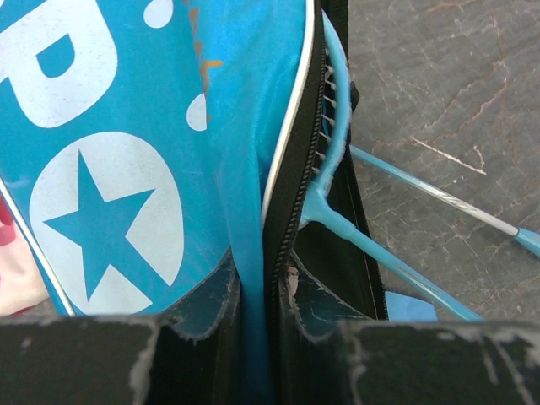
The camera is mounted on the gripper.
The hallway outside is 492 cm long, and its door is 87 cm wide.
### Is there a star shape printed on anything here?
Yes, there is a star inside a white circle.

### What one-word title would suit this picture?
Zipper

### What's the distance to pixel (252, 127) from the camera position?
115 millimetres

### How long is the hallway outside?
The hallway outside is 492 cm long.

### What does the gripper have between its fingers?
The edge of a zippered blue bag

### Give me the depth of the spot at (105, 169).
187 millimetres

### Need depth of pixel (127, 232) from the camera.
184 millimetres

